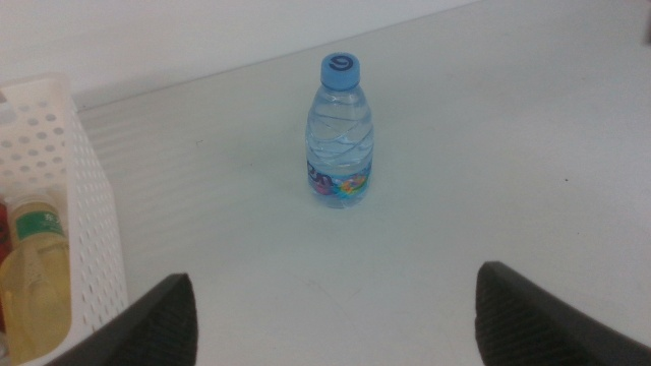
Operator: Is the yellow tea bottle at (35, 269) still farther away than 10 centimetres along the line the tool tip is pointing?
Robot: yep
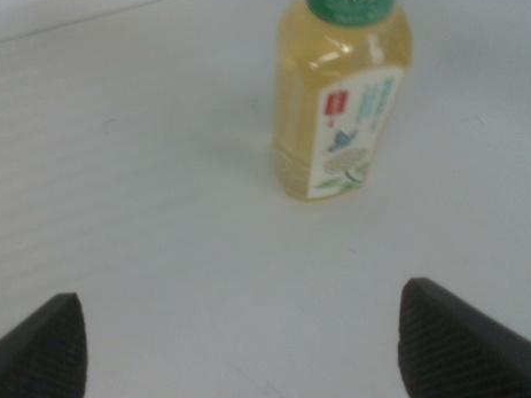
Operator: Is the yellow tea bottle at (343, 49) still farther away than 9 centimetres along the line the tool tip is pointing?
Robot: yep
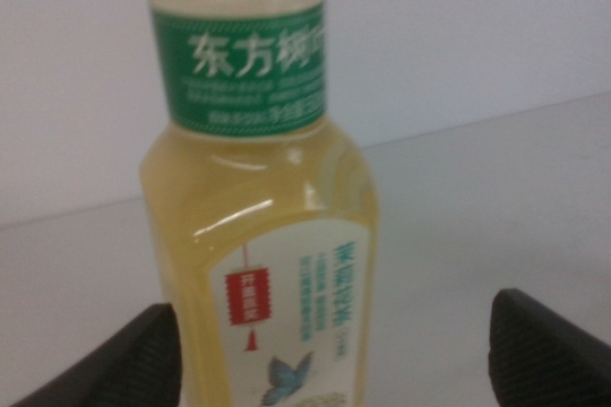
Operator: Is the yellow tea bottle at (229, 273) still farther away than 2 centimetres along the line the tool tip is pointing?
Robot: nope
